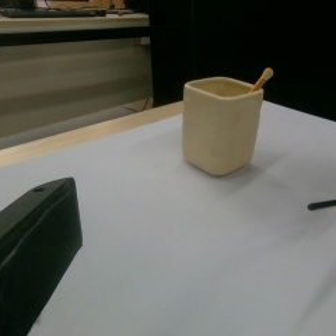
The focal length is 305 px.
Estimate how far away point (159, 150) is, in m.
0.47
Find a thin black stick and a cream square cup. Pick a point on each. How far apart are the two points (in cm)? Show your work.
Thin black stick: at (333, 203), depth ≈ 36.6 cm
Cream square cup: at (219, 129), depth ≈ 36.9 cm
Difference in the image plane ≈ 16.5 cm
Depth difference = 36.9 - 36.6 = 0.3 cm
Distance = √(difference in the image plane² + depth difference²) = √(16.5² + 0.3²) = 16.5 cm
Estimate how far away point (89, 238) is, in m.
0.30
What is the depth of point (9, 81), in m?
1.35
